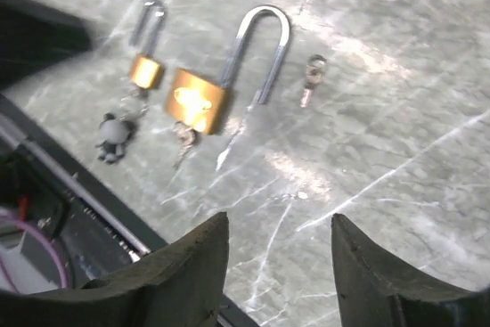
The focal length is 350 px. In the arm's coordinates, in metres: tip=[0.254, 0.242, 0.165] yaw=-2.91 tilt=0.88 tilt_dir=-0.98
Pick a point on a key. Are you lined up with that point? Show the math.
Key: at (317, 62)
Where the gripper would land, going straight down: (360, 187)
Error right in the image: about -0.035 m
Error up in the image: about 0.103 m
Image right, in the arm's axes = (cos(yaw), sin(yaw)) = (cos(-2.91), sin(-2.91)) = (-0.973, -0.230)
Image up, in the arm's axes = (-sin(yaw), cos(yaw)) = (0.230, -0.973)
Move = error right * image right + error up * image up = -0.035 * (-0.973, -0.230) + 0.103 * (0.230, -0.973) = (0.058, -0.092) m
New position = tip + move = (0.254, 0.242) + (0.058, -0.092) = (0.312, 0.150) m
Distance to move = sqrt(0.058^2 + (-0.092)^2) = 0.109 m
Lined up (within 0.02 m)? 0.109 >= 0.02, so no
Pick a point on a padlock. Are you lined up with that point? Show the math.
Padlock: at (145, 74)
Where the gripper would land, going straight down: (360, 187)
Error right in the image: about -0.210 m
Error up in the image: about 0.107 m
Image right, in the arm's axes = (cos(yaw), sin(yaw)) = (cos(-2.91), sin(-2.91)) = (-0.973, -0.230)
Image up, in the arm's axes = (-sin(yaw), cos(yaw)) = (0.230, -0.973)
Move = error right * image right + error up * image up = -0.210 * (-0.973, -0.230) + 0.107 * (0.230, -0.973) = (0.229, -0.056) m
New position = tip + move = (0.254, 0.242) + (0.229, -0.056) = (0.483, 0.186) m
Distance to move = sqrt(0.229^2 + (-0.056)^2) = 0.236 m
Lined up (within 0.02 m)? 0.236 >= 0.02, so no
